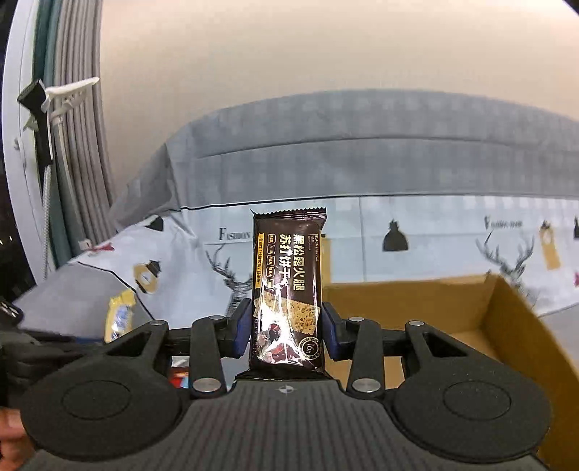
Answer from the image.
### Need depth of the spot at (170, 228) from the camera.
600 millimetres

### The spot at (511, 286) — depth?
276 millimetres

### Determine the distance from the spot at (511, 286) to the spot at (390, 134).
403 millimetres

